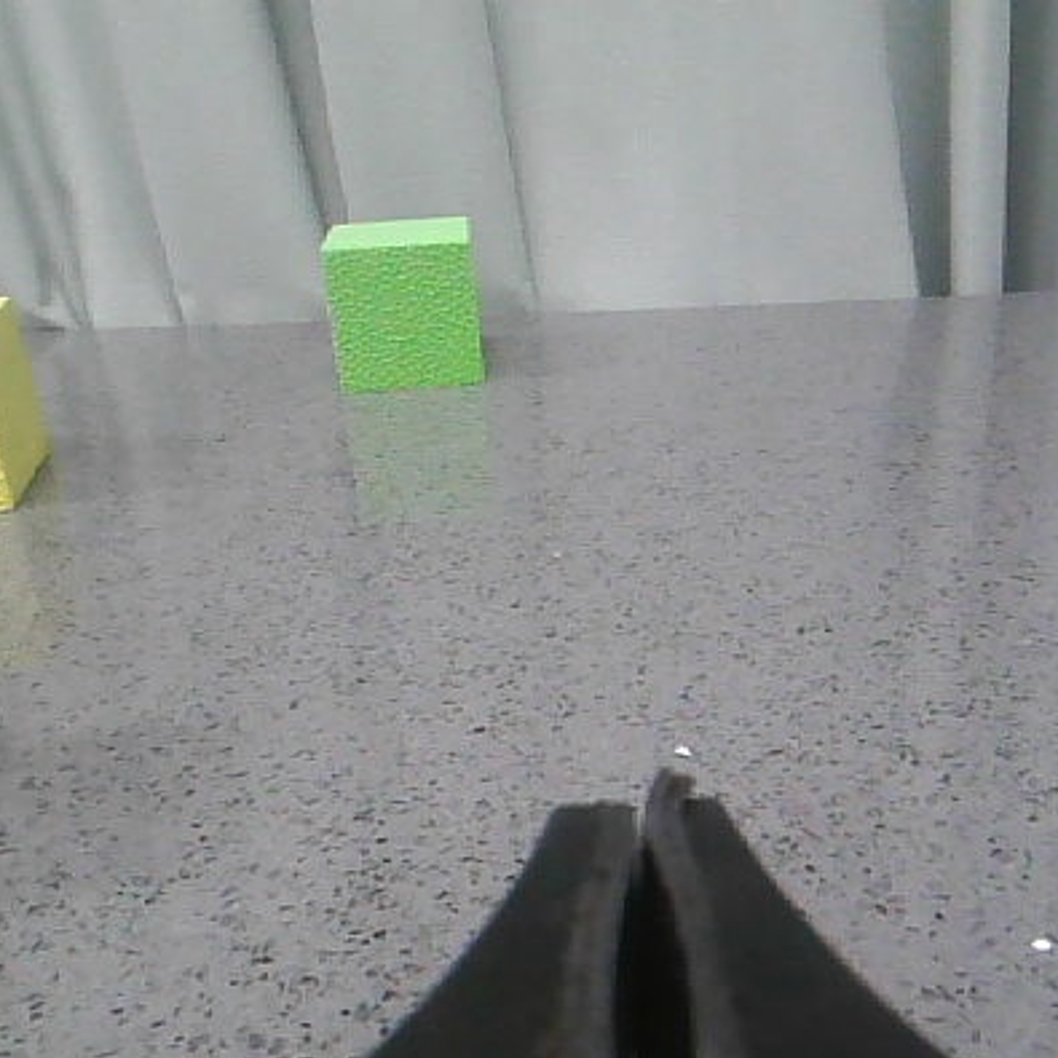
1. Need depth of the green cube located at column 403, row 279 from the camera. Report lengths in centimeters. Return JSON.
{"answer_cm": 54.1}
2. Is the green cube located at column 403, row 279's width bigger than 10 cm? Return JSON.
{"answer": false}
